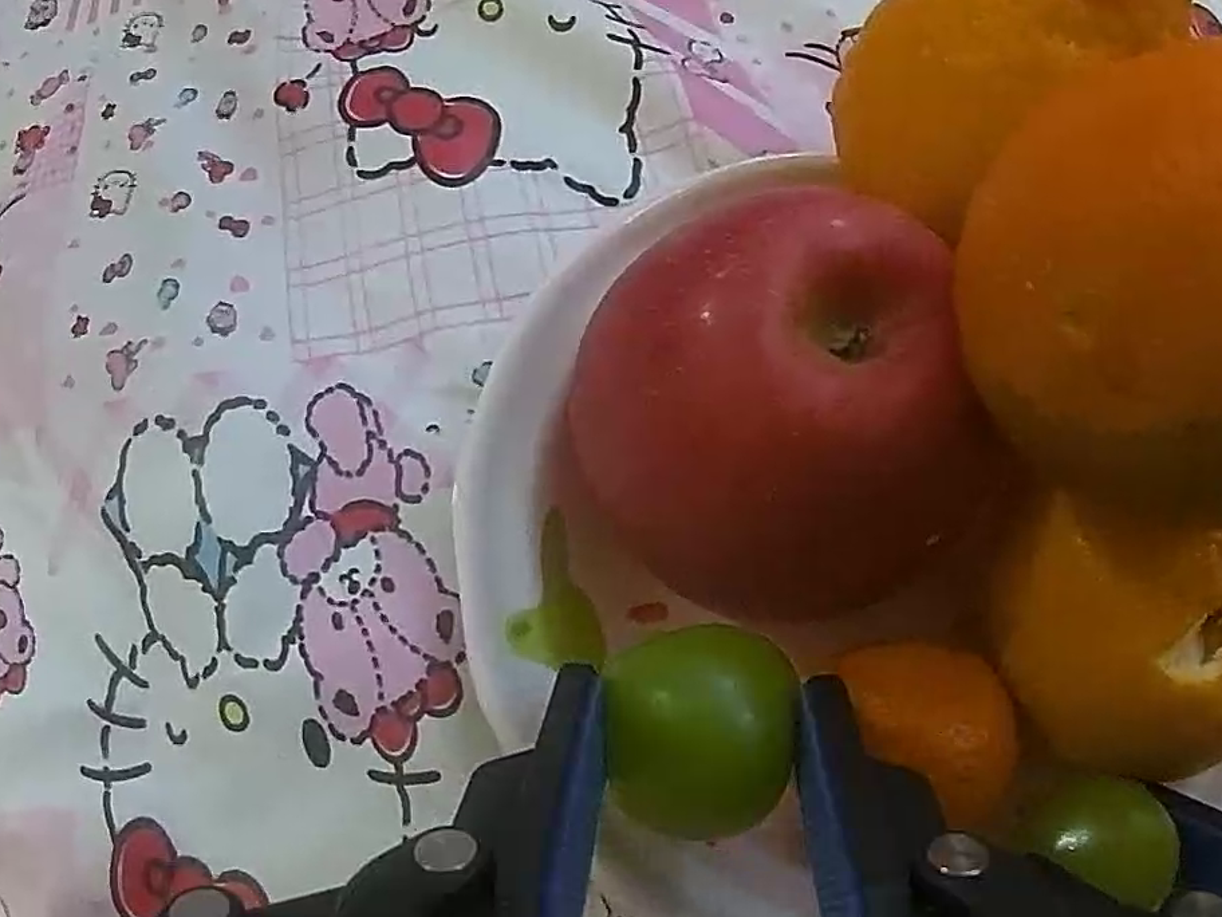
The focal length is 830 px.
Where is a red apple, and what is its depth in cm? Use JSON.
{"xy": [775, 422], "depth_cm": 12.5}
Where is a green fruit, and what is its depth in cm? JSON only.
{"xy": [701, 701], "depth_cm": 11.5}
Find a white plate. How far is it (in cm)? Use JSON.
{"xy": [738, 901], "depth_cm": 13.9}
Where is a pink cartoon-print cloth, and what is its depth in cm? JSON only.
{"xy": [261, 78], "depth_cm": 20.5}
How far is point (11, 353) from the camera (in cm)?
16.5
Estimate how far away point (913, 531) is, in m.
0.135
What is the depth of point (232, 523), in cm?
16.2
